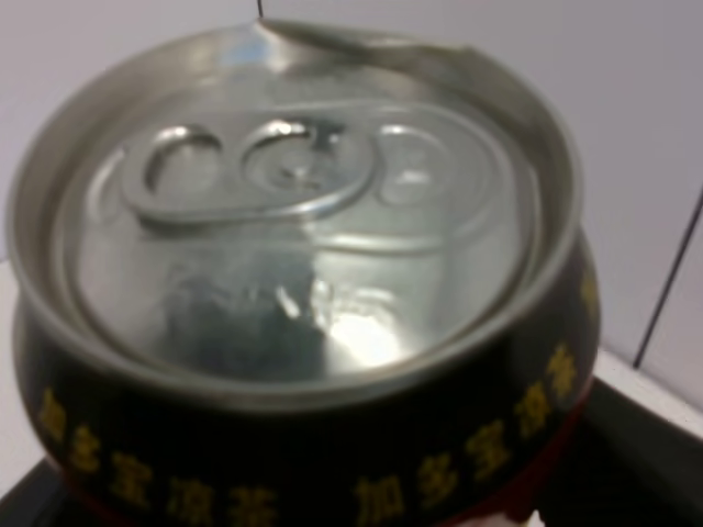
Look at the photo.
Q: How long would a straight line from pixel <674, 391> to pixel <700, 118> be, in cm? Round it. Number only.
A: 16
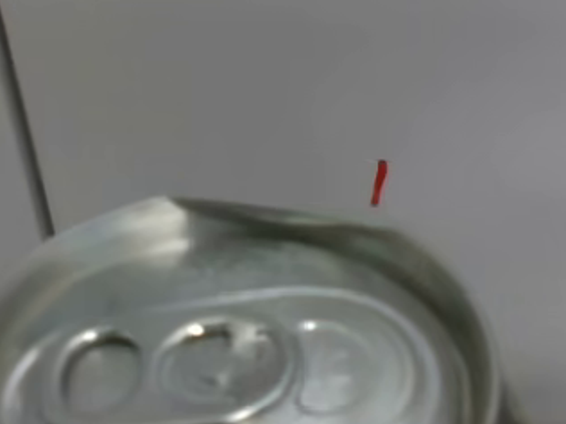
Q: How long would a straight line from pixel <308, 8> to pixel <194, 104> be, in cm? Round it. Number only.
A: 3
